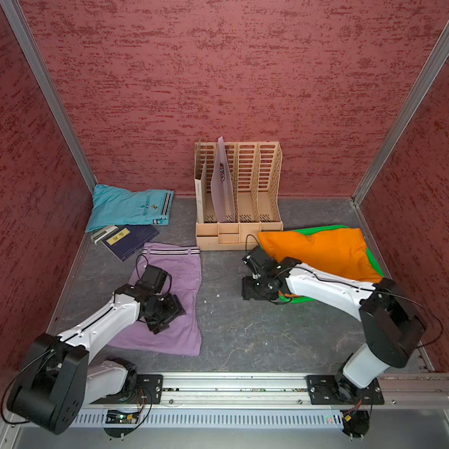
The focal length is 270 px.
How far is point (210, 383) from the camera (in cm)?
77.5
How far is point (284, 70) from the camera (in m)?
0.839
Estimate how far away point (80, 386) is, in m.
0.434
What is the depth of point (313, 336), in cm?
86.1
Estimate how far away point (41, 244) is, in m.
0.869
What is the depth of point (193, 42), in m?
0.778
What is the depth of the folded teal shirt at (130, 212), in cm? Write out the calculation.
True size ≈ 35.5 cm
Edges: (91, 208), (170, 215)
Apparent size = √((170 − 91)² + (215 − 208)²) = 79 px
Depth = focal length × true size ÷ apparent size = 270 × 35.5 ÷ 79 = 121.3 cm
